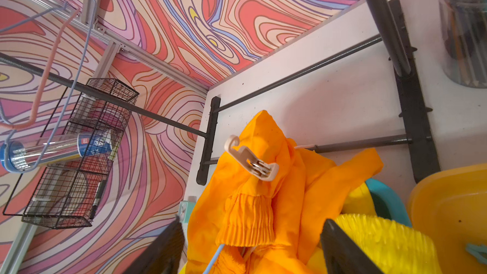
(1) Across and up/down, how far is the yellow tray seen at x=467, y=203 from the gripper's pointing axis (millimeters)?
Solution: Go 248 mm to the right and 83 mm down.
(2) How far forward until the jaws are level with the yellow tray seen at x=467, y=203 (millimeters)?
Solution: Around 93 mm forward.
